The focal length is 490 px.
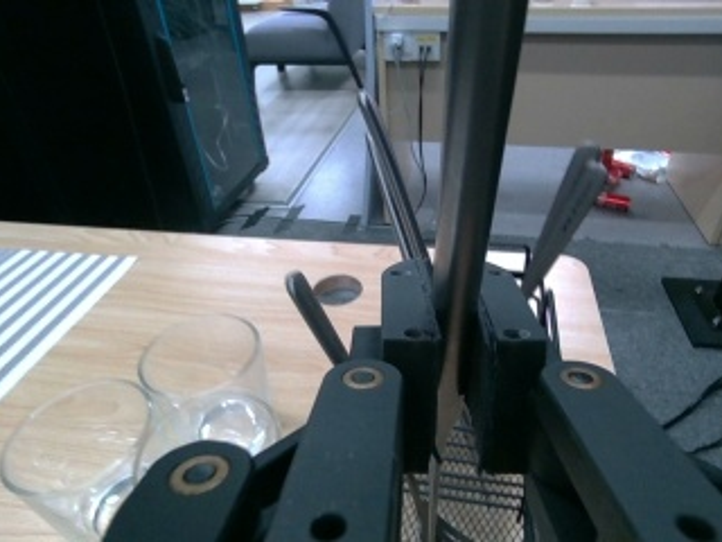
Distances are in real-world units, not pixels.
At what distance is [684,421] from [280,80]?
11.029 feet

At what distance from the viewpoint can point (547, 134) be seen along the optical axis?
5.069ft

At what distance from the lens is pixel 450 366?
9.0 cm

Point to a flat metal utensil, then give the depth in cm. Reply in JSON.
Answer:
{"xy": [479, 147], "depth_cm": 6.7}

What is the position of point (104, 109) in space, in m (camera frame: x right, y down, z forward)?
(-0.695, -0.442, 1.396)

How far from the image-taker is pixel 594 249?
164.6cm

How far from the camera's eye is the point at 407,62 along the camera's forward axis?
4.939 ft

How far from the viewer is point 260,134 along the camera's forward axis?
213.9 centimetres

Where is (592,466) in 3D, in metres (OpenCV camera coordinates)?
(0.026, 0.022, 0.054)

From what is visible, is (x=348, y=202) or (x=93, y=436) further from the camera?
(x=348, y=202)

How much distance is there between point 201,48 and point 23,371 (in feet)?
4.956

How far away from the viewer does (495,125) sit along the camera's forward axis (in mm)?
65

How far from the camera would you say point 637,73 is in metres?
1.378

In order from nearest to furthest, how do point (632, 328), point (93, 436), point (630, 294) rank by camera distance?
point (93, 436) → point (632, 328) → point (630, 294)

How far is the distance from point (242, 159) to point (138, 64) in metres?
0.675

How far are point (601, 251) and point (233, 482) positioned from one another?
1.795 m

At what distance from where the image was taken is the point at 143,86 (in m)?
1.405

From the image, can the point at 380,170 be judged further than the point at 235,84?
No
